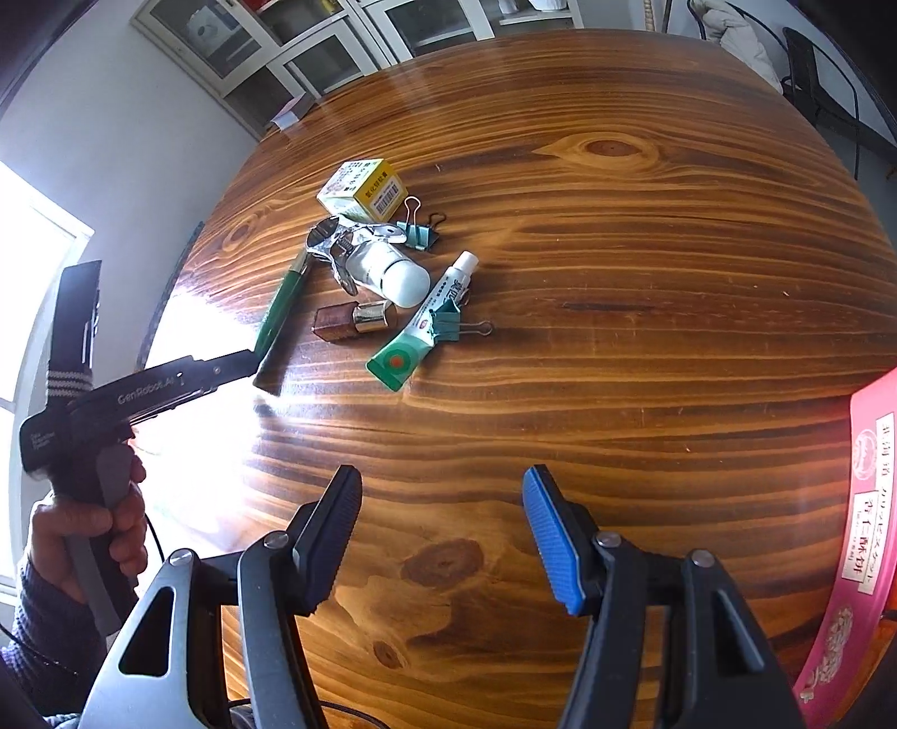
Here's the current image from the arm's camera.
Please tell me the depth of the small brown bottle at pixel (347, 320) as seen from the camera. The estimated depth of the small brown bottle at pixel (347, 320) from the camera is 21.2 centimetres.
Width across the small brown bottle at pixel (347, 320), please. Measured across, the small brown bottle at pixel (347, 320) comes to 2.3 centimetres.
